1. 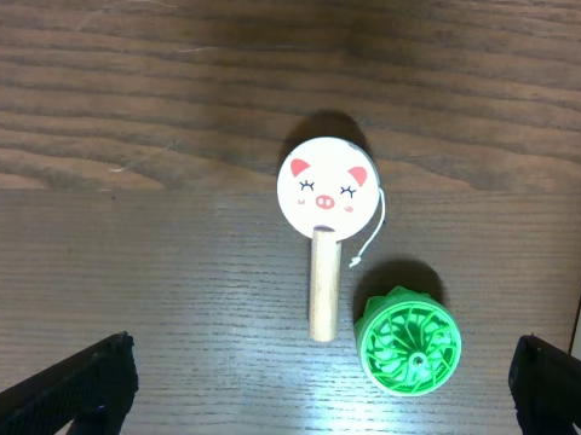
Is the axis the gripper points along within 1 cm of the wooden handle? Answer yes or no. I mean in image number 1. No.
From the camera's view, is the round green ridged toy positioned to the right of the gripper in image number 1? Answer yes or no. Yes.
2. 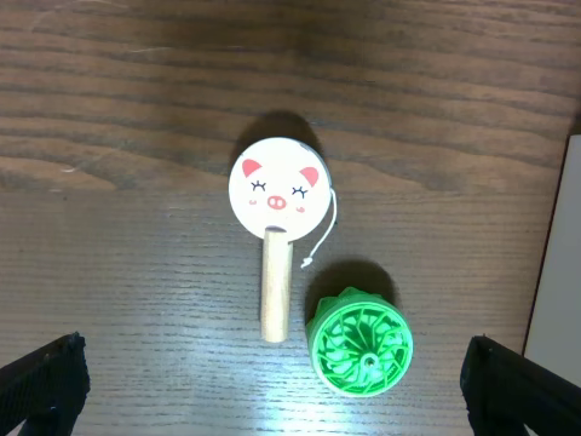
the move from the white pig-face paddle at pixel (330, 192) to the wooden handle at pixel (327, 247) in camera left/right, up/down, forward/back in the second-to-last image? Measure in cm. 0.1 to the left, 2.6 down, 0.3 forward
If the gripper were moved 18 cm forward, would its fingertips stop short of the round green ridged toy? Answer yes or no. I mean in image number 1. No.
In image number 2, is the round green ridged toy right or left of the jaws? right
